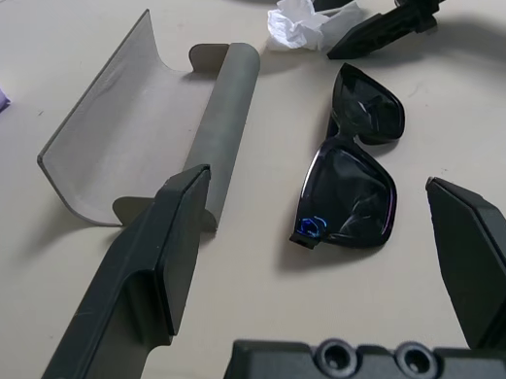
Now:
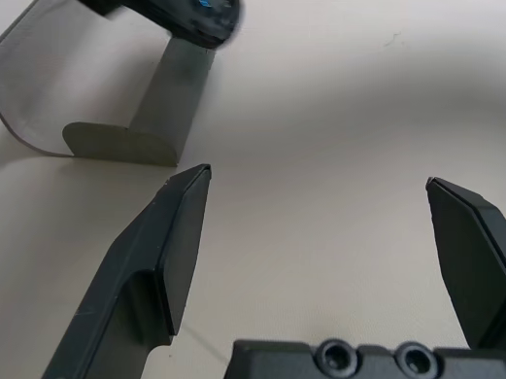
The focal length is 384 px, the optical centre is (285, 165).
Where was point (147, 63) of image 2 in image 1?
[185, 132]
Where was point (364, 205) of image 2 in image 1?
[400, 262]
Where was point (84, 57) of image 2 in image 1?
[130, 131]
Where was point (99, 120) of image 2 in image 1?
[144, 190]
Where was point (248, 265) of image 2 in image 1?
[288, 329]
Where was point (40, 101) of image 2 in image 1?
[92, 176]
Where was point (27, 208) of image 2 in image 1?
[82, 278]
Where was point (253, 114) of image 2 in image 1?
[285, 175]
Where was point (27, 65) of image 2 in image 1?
[82, 146]
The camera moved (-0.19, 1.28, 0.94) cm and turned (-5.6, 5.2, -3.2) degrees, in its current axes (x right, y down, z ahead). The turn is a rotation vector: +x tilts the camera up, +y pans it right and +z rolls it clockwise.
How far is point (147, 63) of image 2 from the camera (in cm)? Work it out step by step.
Match in image 1: (185, 132)
Lens distortion: small
With the camera's turn undone = (185, 132) rotated by (5.6, -5.2, 3.2) degrees = (148, 85)
Disparity in y = 85 − 63 = 22 px
Pixels from centre = 85 − 165 = -80 px
Depth = (focal length × move down − pixels from centre × move ahead) ÷ disparity = (384 × 1.28 − (-80) × 0.94) ÷ 22 = (491.52 − (-75.2)) ÷ 22 = 566.72 ÷ 22 = 25.8 cm
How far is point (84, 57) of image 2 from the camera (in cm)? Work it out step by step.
Match in image 1: (130, 131)
Lens distortion: small
With the camera's turn undone = (130, 131) rotated by (5.6, -5.2, 3.2) degrees = (88, 80)
Disparity in y = 80 − 57 = 23 px
Pixels from centre = 80 − 165 = -85 px
Depth = (focal length × move down − pixels from centre × move ahead) ÷ disparity = (384 × 1.28 − (-85) × 0.94) ÷ 23 = (491.52 − (-79.9)) ÷ 23 = 571.42 ÷ 23 = 24.8 cm
